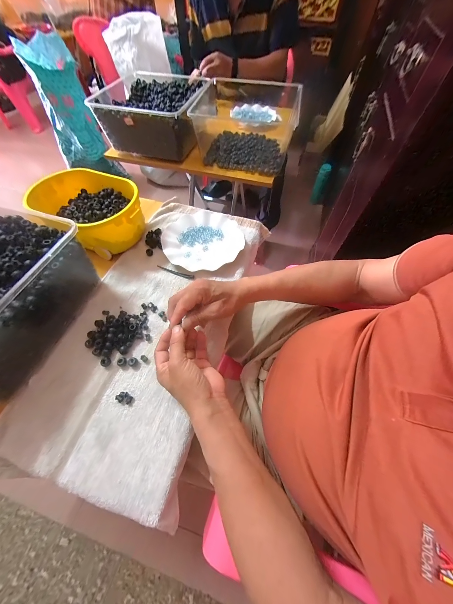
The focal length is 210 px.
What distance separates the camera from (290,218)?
1.542 m

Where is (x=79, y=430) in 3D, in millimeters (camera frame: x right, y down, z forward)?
(-224, 196, 322)

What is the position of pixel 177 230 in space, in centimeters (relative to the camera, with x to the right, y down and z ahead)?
(-11.9, -17.4, 51.3)

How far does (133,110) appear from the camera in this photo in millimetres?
587

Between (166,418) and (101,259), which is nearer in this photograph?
(166,418)

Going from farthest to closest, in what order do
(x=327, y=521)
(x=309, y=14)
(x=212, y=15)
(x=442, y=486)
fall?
(x=309, y=14), (x=212, y=15), (x=327, y=521), (x=442, y=486)

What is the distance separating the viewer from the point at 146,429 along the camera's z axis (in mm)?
321

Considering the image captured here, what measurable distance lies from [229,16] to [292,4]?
29.3 cm

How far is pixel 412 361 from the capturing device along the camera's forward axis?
20.7cm

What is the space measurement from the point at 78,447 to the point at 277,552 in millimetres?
286

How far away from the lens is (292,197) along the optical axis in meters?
1.421

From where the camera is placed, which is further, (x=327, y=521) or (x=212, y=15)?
(x=212, y=15)

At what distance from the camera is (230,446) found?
10.29 inches

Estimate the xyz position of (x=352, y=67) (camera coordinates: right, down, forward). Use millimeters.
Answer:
(761, -1409, 1273)

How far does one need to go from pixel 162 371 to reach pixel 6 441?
0.242 m

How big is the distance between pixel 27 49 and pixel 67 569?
2.089 metres

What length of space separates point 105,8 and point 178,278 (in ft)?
6.535

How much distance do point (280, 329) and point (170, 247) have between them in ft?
1.018

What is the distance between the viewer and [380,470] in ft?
0.603

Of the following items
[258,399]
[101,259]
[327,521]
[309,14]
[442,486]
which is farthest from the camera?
[309,14]

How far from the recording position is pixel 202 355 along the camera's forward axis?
1.155 feet

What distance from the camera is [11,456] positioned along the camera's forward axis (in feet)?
0.991

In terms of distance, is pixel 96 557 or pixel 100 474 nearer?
pixel 100 474
